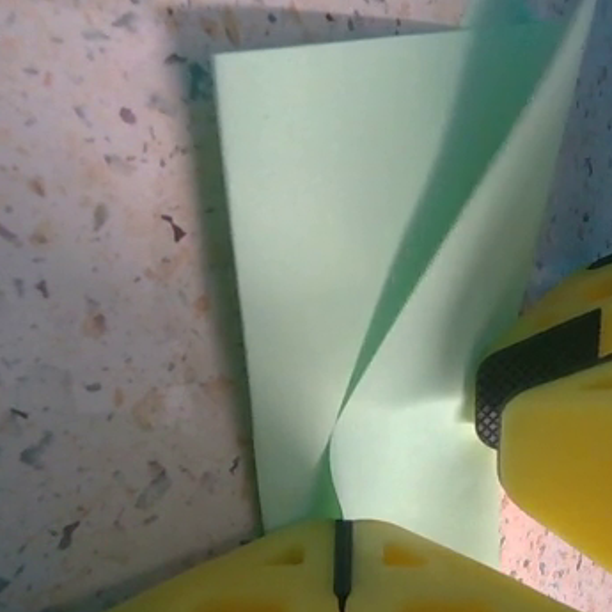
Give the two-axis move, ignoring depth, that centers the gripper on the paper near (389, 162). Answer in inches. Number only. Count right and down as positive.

+0.2, -1.8

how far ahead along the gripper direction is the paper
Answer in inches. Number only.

1.1

